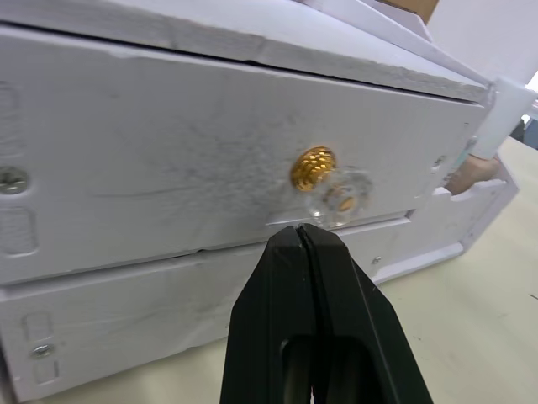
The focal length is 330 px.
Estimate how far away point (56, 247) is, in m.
0.070
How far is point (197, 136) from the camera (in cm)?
7.0
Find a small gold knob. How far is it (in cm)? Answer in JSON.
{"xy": [311, 168], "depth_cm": 9.1}
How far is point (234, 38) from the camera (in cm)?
6.3
